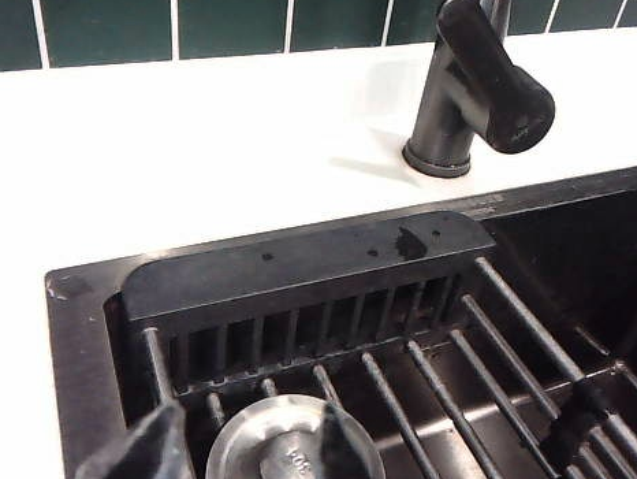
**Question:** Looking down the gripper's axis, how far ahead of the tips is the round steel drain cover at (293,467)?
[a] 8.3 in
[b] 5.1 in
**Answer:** [b] 5.1 in

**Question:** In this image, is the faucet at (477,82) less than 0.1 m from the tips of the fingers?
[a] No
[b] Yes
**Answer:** [a] No

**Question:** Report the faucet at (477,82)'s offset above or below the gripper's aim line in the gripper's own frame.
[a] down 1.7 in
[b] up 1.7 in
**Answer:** [a] down 1.7 in

